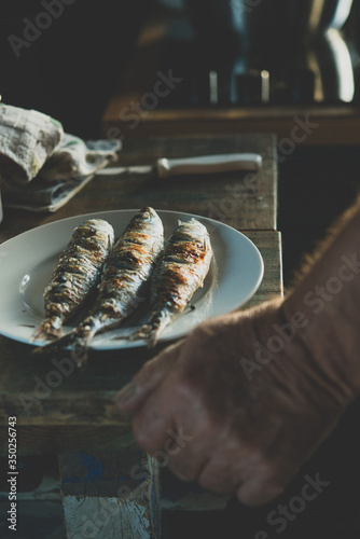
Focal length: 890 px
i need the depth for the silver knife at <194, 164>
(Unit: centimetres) 92.1
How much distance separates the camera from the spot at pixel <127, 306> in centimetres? 63.2
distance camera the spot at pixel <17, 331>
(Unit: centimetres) 61.3
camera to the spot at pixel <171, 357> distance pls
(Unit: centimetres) 55.7
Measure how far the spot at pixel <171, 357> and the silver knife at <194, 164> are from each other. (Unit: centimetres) 39.9
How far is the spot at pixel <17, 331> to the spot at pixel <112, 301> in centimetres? 6.9
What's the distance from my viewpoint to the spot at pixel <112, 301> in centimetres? 62.7
